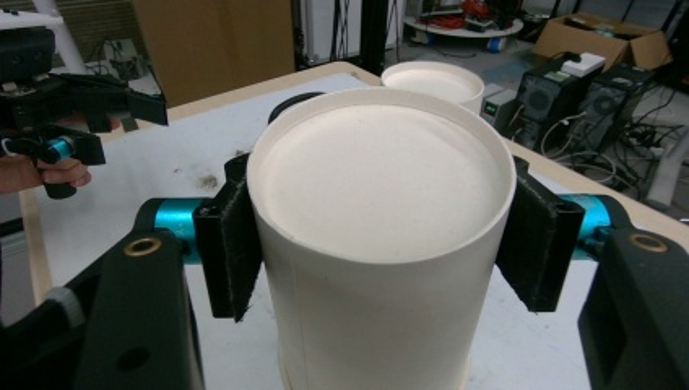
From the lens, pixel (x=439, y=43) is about 300.1 centimetres away.
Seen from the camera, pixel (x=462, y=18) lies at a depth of 286.7 centimetres.
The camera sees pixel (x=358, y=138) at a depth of 10.1 centimetres.
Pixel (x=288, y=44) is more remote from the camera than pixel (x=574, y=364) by 175.6 centimetres.
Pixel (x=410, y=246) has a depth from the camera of 7.4 centimetres.
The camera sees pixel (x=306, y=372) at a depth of 10.1 centimetres.
